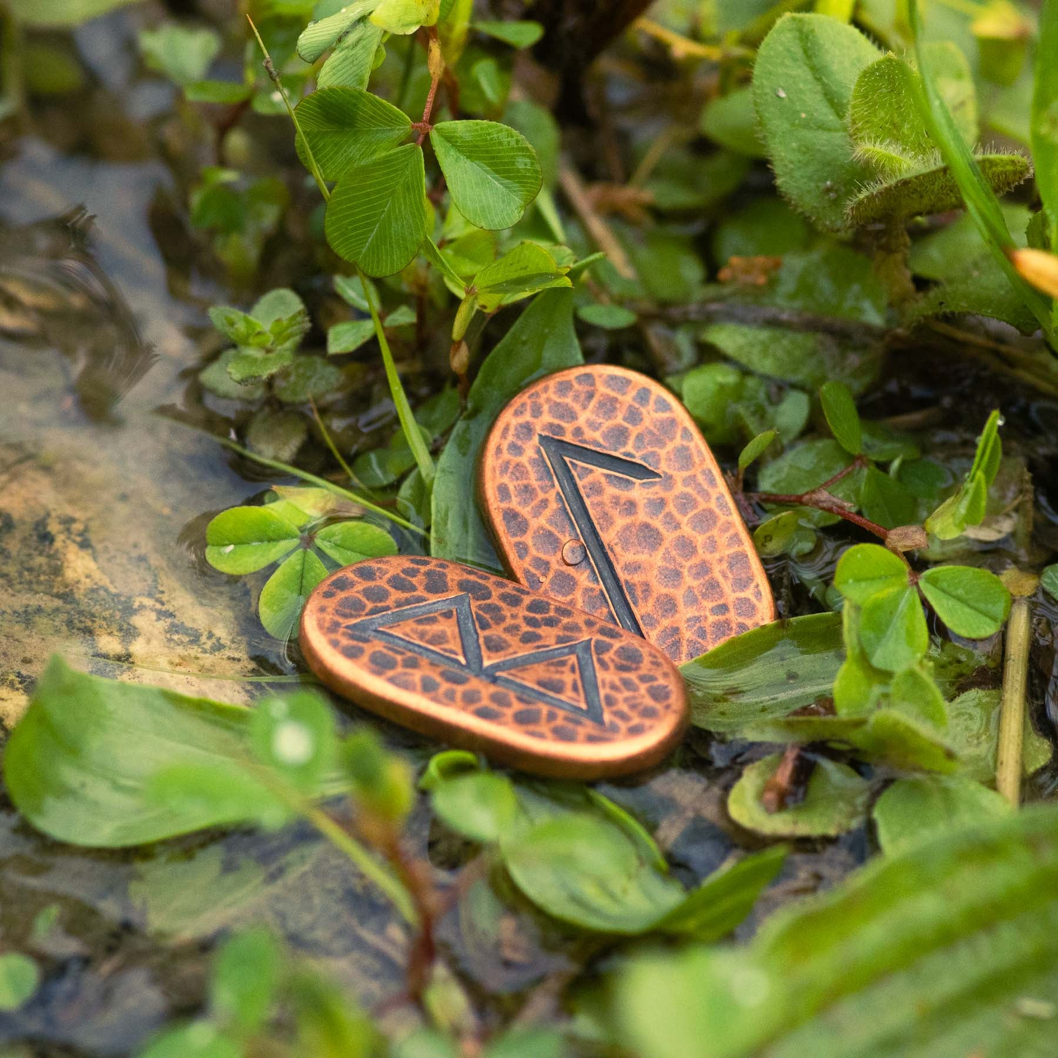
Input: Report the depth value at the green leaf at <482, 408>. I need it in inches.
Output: ~4.7 inches
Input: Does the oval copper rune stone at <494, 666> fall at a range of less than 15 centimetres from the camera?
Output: yes
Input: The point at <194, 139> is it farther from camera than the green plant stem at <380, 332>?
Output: yes
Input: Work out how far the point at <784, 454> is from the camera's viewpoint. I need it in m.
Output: ~0.121 metres
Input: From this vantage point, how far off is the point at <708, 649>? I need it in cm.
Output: ~10.8 centimetres
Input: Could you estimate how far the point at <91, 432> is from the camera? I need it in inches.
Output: ~4.9 inches
